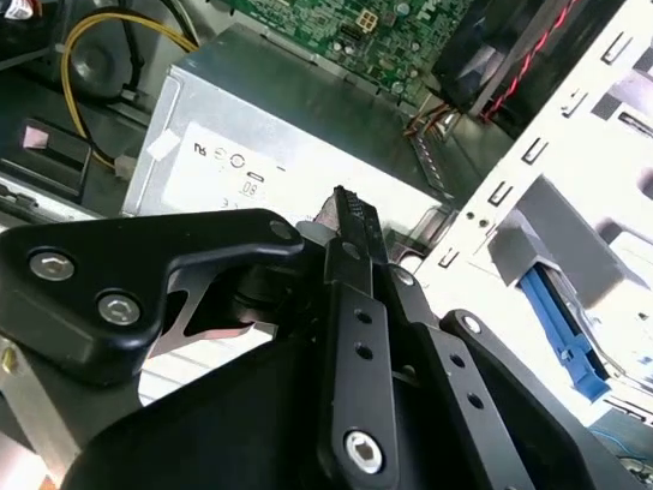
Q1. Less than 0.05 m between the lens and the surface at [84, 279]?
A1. no

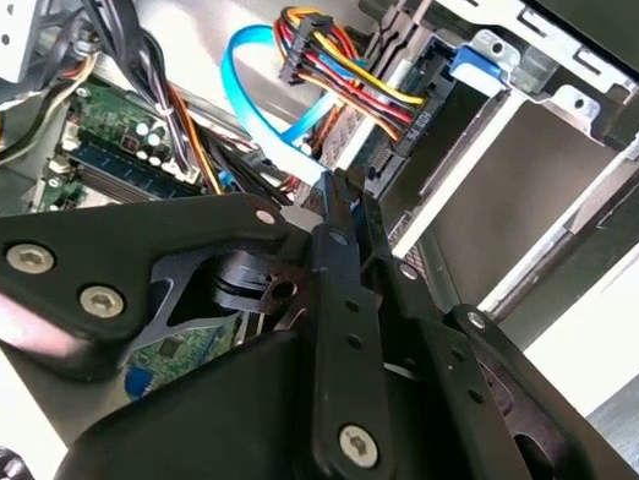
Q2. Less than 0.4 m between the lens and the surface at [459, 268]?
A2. yes

